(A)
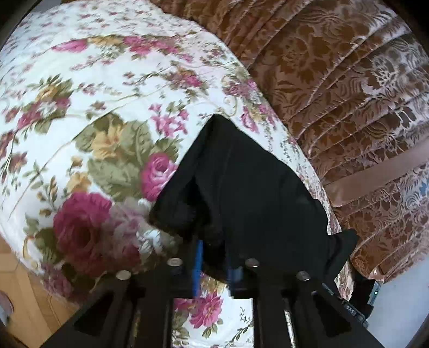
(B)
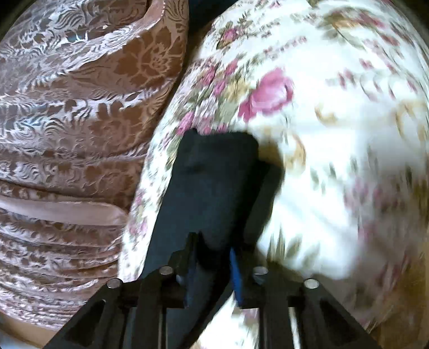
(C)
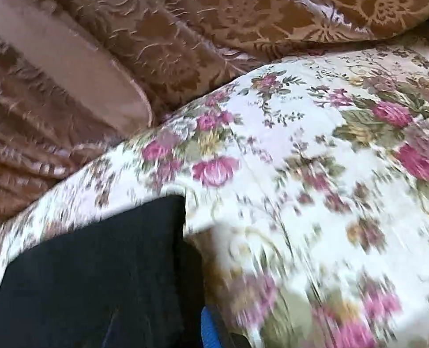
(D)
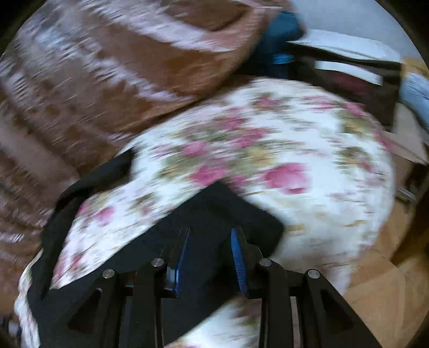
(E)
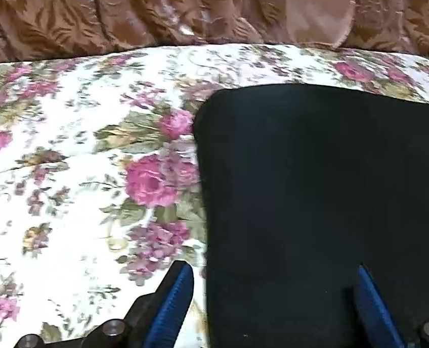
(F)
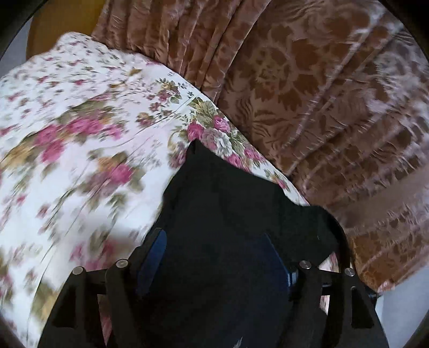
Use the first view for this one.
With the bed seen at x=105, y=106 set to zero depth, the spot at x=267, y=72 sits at 318 mm.
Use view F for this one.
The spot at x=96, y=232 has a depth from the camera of 159 mm.
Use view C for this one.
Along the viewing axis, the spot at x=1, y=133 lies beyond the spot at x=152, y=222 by 240 mm.
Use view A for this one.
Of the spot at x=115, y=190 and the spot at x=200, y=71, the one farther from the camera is the spot at x=200, y=71.
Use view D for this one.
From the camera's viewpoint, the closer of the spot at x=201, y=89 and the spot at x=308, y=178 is the spot at x=308, y=178.
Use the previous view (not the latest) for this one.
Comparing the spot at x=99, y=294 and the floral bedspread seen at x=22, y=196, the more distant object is the floral bedspread seen at x=22, y=196.
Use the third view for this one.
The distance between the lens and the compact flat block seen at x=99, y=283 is 199 mm.
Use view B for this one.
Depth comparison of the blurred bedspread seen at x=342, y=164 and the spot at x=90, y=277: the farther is the spot at x=90, y=277.
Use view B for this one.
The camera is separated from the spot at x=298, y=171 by 88 mm.
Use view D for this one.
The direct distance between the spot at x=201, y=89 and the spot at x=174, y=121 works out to 124 mm.
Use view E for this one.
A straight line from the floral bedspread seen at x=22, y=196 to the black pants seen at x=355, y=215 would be 303 mm long.
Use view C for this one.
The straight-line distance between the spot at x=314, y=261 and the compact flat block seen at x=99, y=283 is 187 mm.
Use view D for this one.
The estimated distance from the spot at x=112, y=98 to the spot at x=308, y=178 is 490 mm.
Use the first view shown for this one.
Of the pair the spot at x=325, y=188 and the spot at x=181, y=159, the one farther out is the spot at x=325, y=188.
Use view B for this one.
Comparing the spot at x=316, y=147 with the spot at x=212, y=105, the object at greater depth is the spot at x=212, y=105.
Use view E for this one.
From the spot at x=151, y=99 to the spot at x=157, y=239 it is 205 mm.
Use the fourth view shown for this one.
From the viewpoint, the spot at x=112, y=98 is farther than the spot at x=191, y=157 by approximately 46 mm.
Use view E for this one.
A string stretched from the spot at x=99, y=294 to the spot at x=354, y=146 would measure 217 mm.
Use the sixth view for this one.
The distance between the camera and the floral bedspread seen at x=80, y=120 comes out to 187 mm.
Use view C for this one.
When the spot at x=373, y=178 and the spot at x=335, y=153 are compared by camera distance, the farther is the spot at x=335, y=153.
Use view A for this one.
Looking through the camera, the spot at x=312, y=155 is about 581 mm away.
